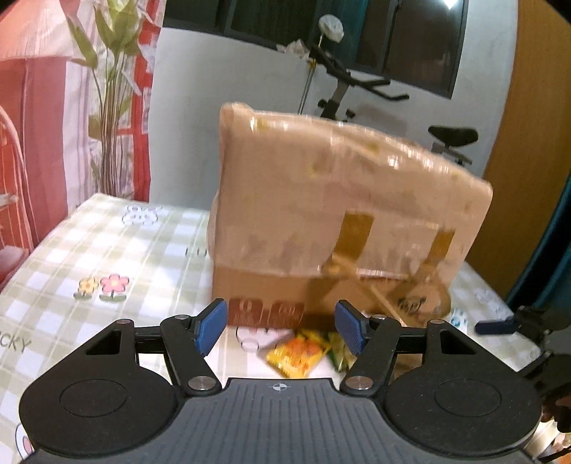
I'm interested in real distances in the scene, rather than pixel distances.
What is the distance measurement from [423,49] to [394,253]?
1565 mm

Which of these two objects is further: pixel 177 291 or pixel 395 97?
pixel 395 97

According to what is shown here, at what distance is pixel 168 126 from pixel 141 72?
47.7 cm

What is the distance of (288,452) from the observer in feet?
0.13

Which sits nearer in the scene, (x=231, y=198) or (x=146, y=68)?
(x=231, y=198)

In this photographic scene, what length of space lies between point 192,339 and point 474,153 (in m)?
1.46

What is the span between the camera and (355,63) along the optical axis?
4.692 feet

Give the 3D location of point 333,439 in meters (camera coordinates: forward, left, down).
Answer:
(0.042, -0.011, 0.040)

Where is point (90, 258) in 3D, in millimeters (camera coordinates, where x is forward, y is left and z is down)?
(324, 282, 25)

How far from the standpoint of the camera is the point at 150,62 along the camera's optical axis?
569 mm

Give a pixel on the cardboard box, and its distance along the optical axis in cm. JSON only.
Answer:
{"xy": [339, 214], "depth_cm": 21.7}

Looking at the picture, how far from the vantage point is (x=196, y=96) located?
3.405 feet

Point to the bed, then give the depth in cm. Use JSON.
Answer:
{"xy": [107, 250], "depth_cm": 34.7}

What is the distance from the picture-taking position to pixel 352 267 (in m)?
0.25

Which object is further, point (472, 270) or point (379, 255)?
point (472, 270)

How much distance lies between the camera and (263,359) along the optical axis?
263mm

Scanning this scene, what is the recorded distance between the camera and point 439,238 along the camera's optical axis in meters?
0.24

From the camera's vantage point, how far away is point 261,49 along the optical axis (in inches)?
45.43

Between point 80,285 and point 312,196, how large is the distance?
0.31 metres

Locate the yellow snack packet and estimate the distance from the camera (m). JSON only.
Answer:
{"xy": [291, 357], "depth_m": 0.254}
